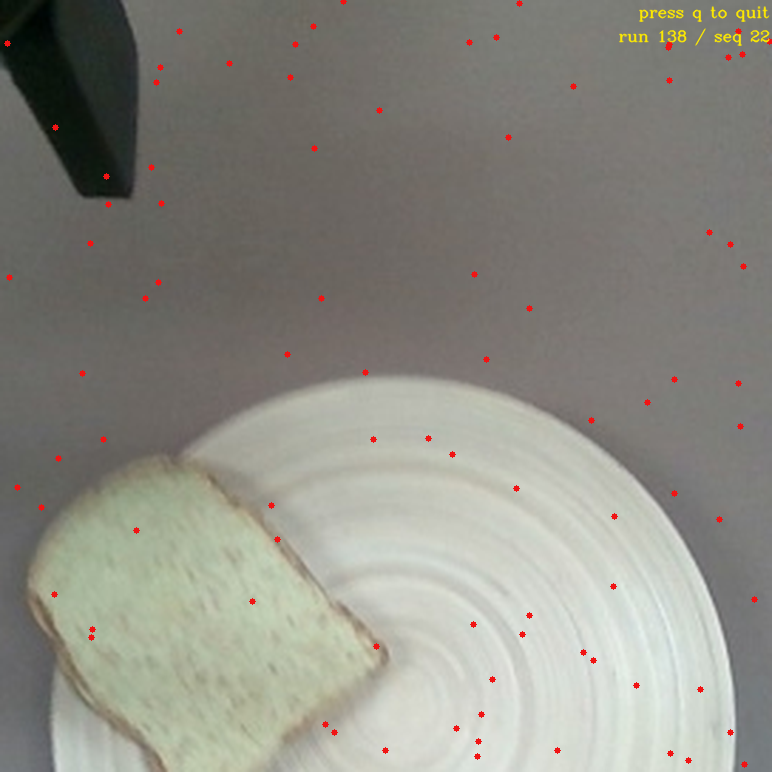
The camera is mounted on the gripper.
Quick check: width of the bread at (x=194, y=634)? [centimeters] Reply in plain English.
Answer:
Roughly 14.2 cm.
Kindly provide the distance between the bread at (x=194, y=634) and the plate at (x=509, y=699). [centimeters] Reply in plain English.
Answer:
14.8 cm
